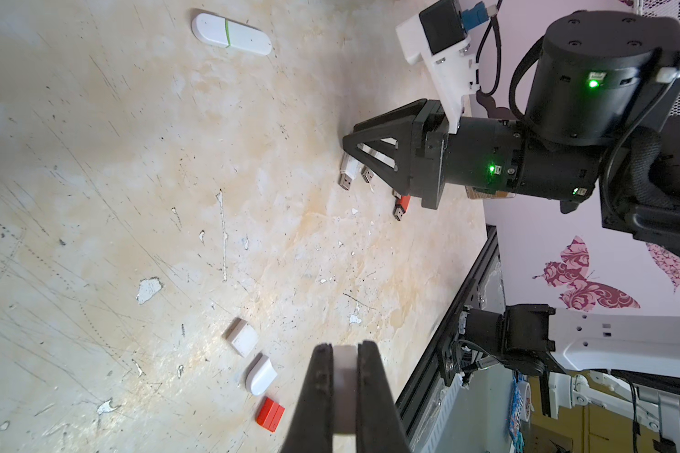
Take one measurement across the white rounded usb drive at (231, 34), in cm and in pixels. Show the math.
Physical size ≈ 6.0 cm
Edges: (191, 23), (272, 47)
Size in the image = √((272 - 191)² + (47 - 23)²) = 84 px
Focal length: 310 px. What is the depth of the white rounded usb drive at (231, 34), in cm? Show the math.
Depth = focal length × physical size / size in the image = 310 × 6.0 / 84 = 22.1 cm
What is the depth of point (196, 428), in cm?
19.1
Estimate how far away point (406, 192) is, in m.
0.281
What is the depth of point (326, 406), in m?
0.069
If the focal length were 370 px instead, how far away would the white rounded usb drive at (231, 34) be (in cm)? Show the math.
Depth = focal length × physical size / size in the image = 370 × 6.0 / 84 = 26.4 cm
